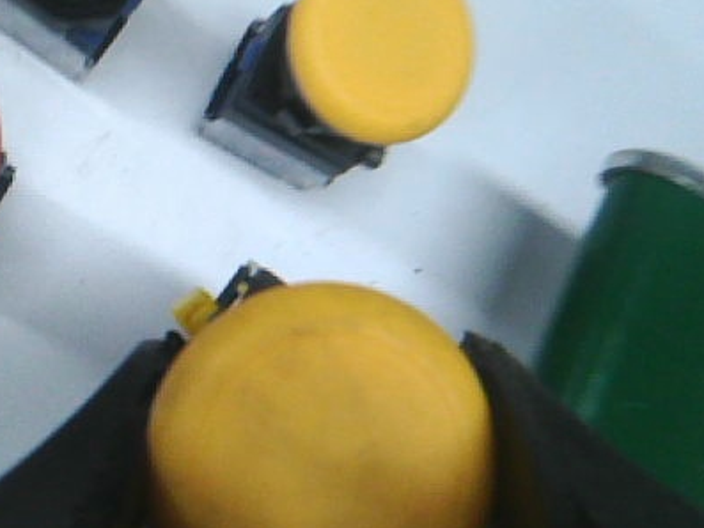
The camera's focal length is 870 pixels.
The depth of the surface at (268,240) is 232mm.
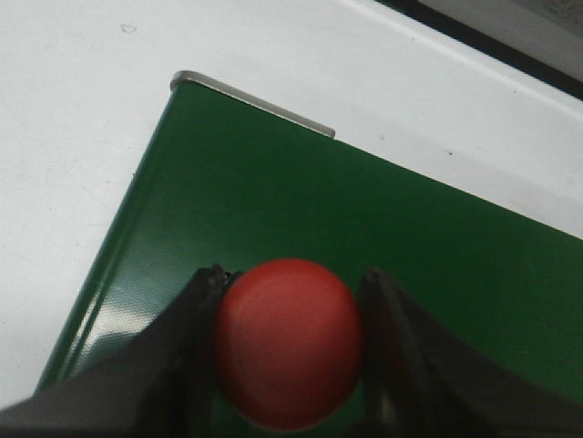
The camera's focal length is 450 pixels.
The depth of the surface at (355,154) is 220mm.
